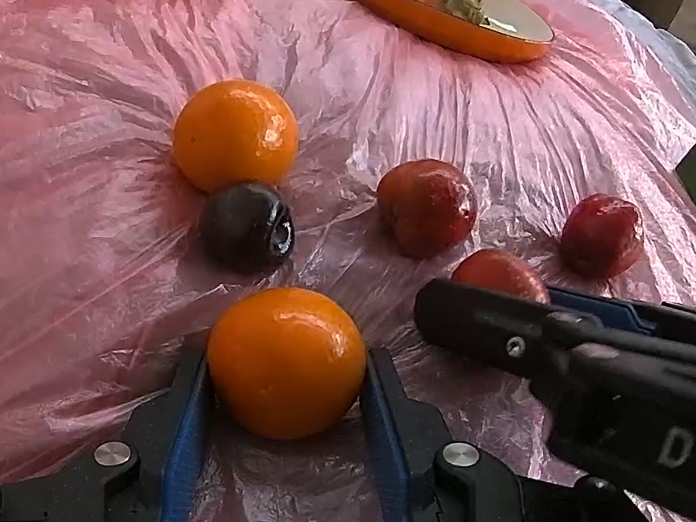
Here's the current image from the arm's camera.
Prompt: Let's figure out how wide the orange at (286, 359) is. Give it in millimetres. Just the number.
Response: 35

